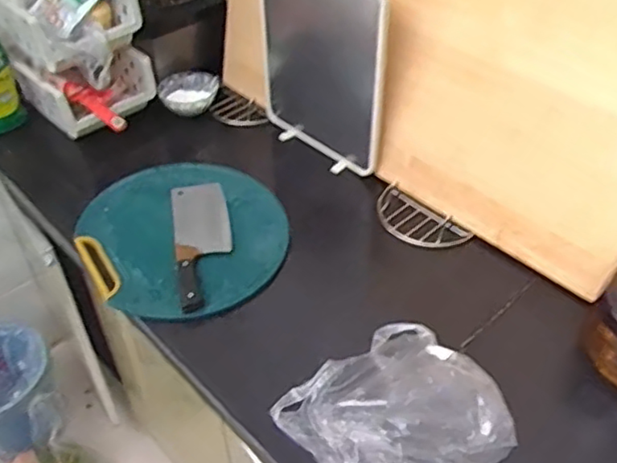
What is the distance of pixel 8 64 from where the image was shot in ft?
3.801

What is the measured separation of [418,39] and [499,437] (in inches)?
24.19

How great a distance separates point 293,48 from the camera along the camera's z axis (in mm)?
1259

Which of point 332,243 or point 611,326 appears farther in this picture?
point 332,243

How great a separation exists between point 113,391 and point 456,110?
3.609ft

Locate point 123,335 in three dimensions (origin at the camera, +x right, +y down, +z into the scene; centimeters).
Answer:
(-36.3, 20.4, 124.5)

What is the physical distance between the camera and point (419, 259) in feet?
3.367

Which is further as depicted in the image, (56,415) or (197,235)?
(56,415)

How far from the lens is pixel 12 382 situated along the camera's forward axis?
1487 mm

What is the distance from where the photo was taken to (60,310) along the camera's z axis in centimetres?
169.7

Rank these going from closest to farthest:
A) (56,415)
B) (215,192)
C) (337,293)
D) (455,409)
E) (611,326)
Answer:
(455,409), (611,326), (337,293), (215,192), (56,415)

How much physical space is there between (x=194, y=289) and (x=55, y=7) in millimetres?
598

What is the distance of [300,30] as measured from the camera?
1.243 m

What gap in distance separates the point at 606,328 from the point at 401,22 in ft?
1.840

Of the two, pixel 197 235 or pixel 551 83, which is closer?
pixel 551 83

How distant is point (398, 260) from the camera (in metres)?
1.032

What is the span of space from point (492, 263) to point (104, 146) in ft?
2.633

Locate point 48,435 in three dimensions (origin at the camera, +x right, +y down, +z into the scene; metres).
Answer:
(-0.565, 0.443, 1.381)

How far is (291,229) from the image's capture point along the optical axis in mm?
1031

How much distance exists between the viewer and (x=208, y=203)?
42.83 inches

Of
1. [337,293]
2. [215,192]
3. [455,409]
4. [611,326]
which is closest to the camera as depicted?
[455,409]

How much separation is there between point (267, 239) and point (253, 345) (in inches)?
6.90

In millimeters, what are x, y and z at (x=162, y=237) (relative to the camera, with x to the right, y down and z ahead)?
(-231, 9, 1004)
